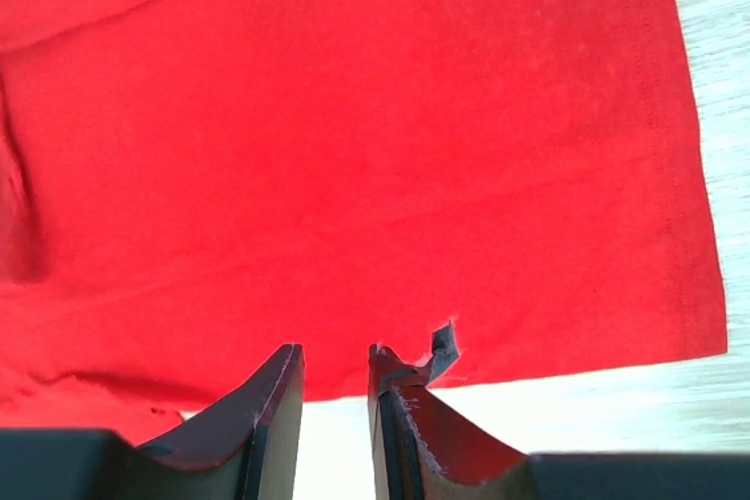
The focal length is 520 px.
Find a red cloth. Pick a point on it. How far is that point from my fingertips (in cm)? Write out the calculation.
Where the fingertips would meet: at (333, 357), depth ~ 14.9 cm
Red cloth: at (333, 164), depth ~ 29.4 cm
Ahead = object depth - fingertip depth = 29.4 - 14.9 = 14.5 cm
Right of the fingertips ~ -0.2 cm
Down from the fingertips ~ -9.1 cm
Straight-line distance = sqrt(ahead**2 + right**2 + down**2) = sqrt(14.5**2 + (-0.2)**2 + (-9.1)**2) = 17.1 cm
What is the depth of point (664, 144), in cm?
25.0
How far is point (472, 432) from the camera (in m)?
0.09
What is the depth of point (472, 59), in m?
0.26
